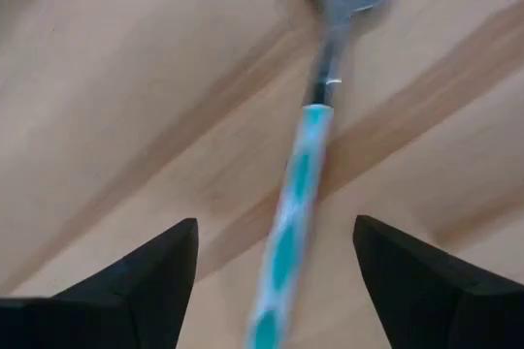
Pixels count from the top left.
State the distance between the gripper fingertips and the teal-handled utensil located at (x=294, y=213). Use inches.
0.3 in away.
